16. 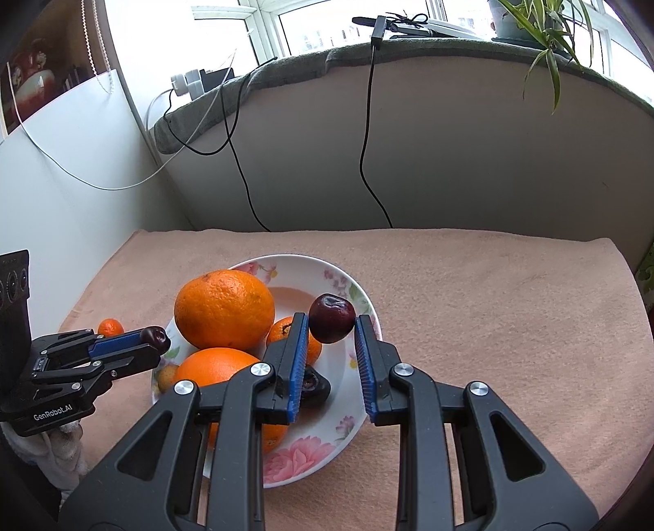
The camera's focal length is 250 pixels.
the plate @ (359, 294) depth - 16.3 centimetres.
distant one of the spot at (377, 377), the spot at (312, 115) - The spot at (312, 115).
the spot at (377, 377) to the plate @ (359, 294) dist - 8.9 centimetres.
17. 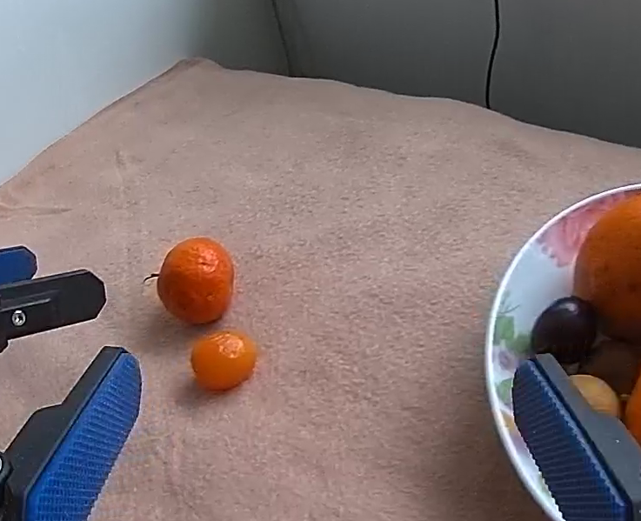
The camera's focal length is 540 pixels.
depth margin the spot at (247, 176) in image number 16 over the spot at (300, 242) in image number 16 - 14.3 centimetres.
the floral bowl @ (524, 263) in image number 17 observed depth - 20.0 centimetres.
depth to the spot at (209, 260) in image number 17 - 24.0 centimetres.
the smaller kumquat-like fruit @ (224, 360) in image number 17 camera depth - 21.5 centimetres.
